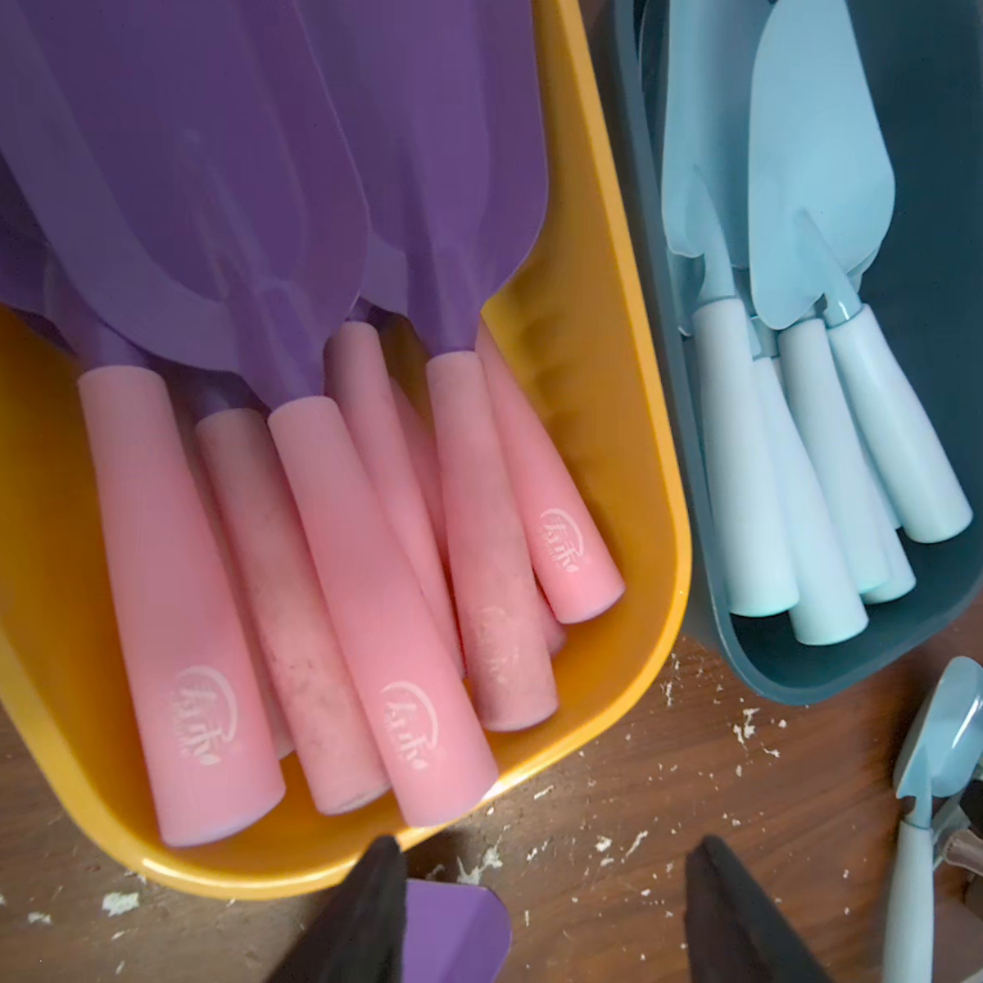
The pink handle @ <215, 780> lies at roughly 12.6 centimetres from the camera.
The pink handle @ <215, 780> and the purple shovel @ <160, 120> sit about 14.2 centimetres from each other.
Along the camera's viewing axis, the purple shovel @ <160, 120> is 12.7 centimetres out.
